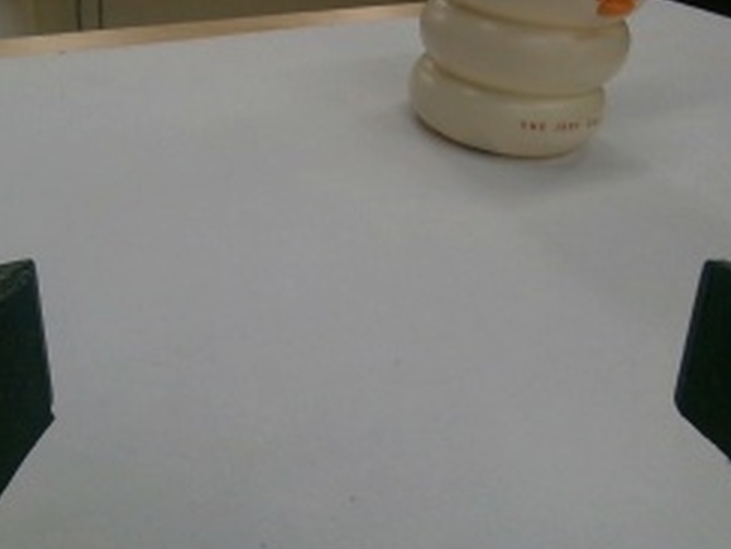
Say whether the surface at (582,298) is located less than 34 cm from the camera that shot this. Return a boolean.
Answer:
True
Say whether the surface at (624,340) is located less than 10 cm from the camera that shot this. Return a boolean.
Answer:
False
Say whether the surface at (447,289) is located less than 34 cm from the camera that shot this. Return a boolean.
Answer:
True
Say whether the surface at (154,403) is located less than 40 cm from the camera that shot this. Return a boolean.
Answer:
True
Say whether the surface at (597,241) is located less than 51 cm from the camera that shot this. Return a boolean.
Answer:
True
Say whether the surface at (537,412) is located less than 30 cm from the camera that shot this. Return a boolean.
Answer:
True
